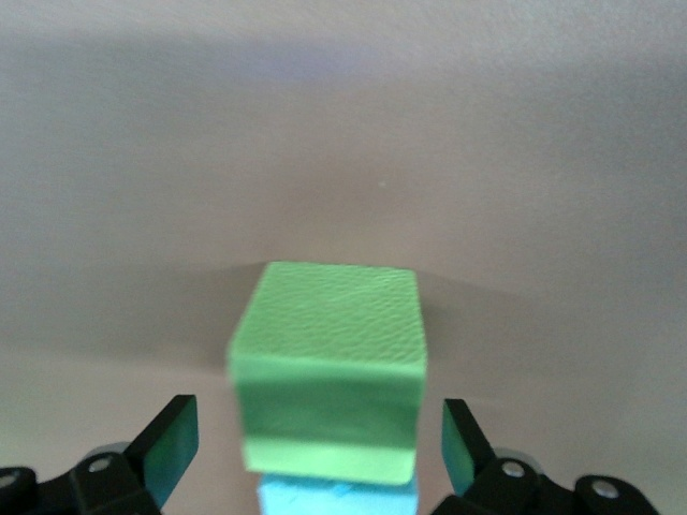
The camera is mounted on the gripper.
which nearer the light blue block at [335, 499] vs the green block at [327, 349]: the green block
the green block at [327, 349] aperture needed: 6 centimetres
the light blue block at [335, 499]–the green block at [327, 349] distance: 7 centimetres
